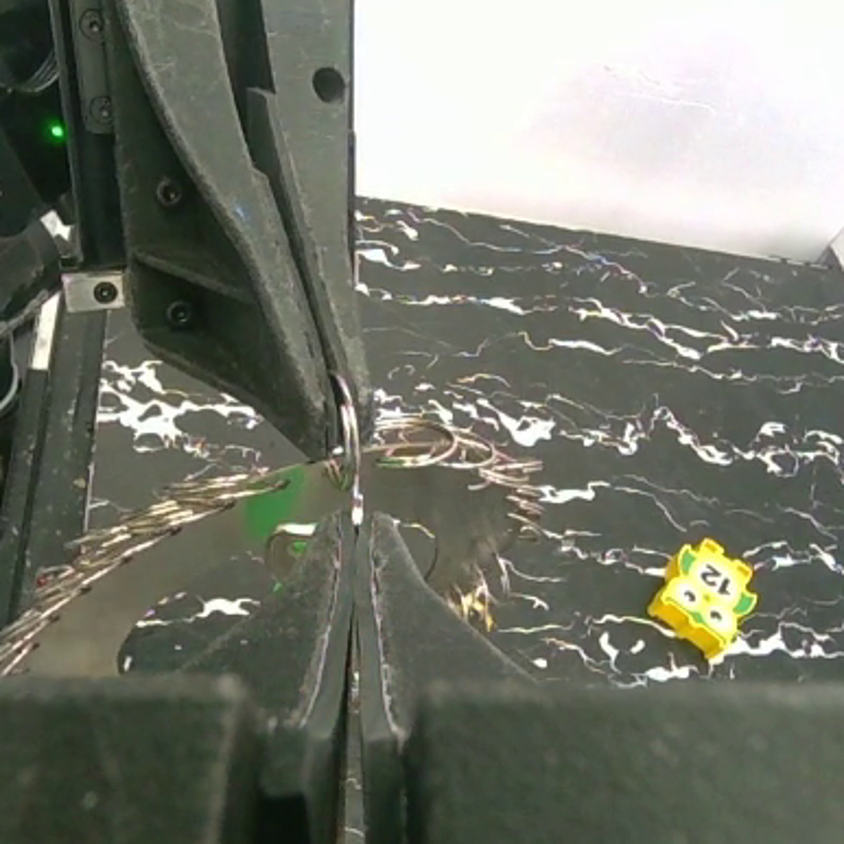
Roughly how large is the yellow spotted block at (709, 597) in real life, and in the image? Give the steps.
Actual size ≈ 5.3 cm
Edges: (668, 568), (741, 620)
Size in pixels = √((741 − 668)² + (620 − 568)²) = 90 px
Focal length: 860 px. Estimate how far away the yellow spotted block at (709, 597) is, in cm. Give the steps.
Depth = focal length × actual size ÷ size in pixels = 860 × 5.3 ÷ 90 = 50.6 cm
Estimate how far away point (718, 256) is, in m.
0.81
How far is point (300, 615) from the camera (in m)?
0.10
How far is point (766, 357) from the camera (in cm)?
73.2
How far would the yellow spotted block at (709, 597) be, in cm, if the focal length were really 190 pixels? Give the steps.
Depth = focal length × actual size ÷ size in pixels = 190 × 5.3 ÷ 90 = 11.2 cm
